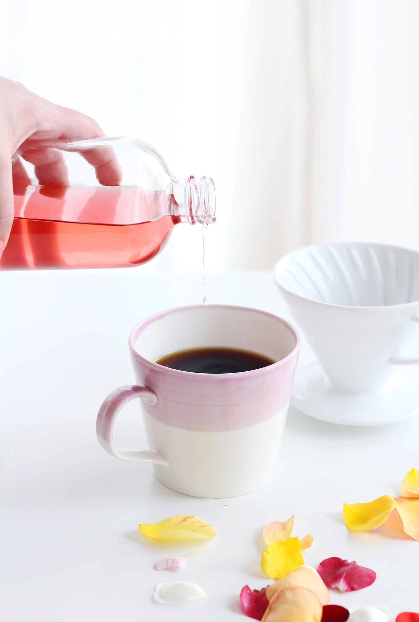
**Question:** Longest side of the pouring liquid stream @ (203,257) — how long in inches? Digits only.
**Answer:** 2.0

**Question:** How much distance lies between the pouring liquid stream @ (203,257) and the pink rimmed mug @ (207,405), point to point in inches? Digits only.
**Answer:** 4.5

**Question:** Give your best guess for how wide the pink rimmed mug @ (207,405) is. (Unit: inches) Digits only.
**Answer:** 4.0

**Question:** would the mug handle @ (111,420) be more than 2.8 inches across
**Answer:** no

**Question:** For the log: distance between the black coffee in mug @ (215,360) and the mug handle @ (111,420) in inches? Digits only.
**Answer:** 3.6

